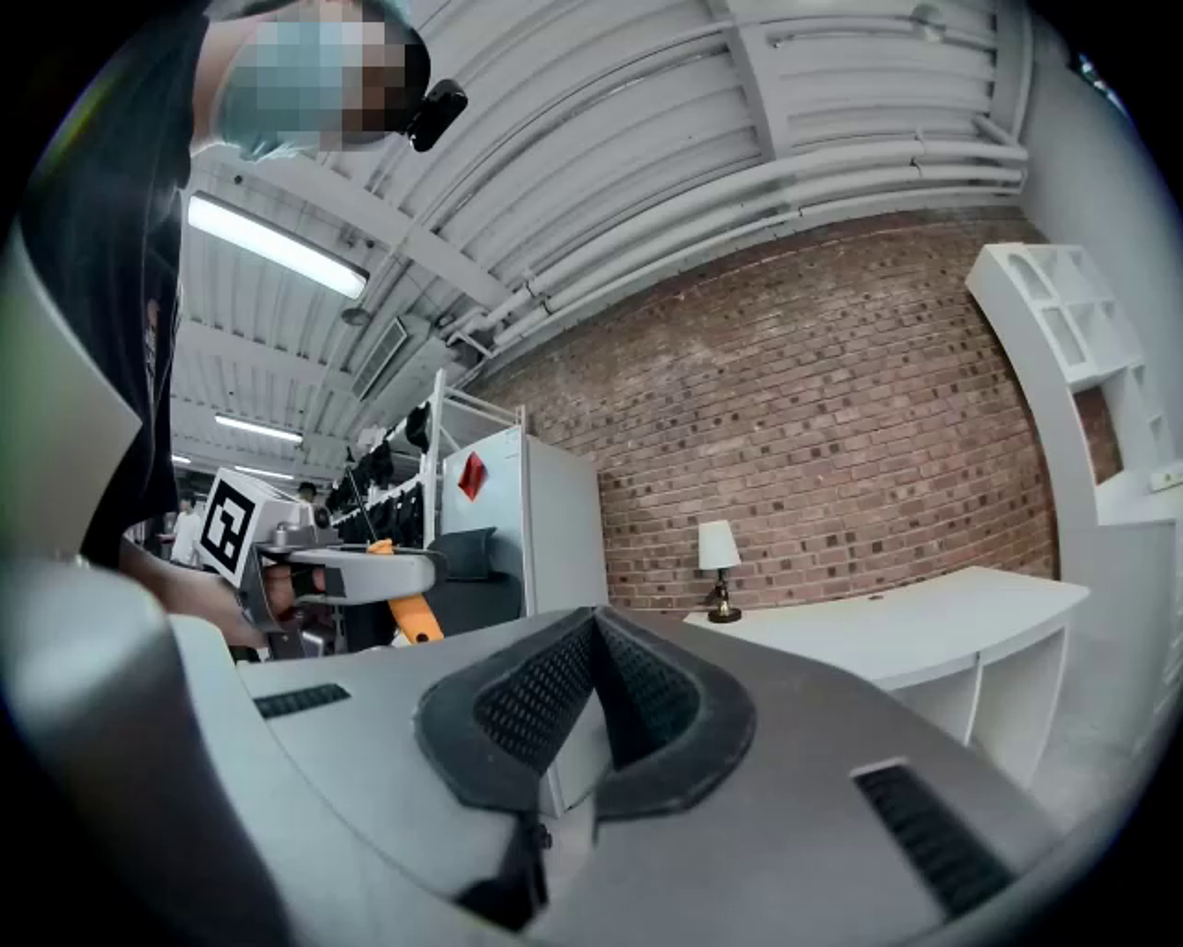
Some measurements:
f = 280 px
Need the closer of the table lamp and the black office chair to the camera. the black office chair
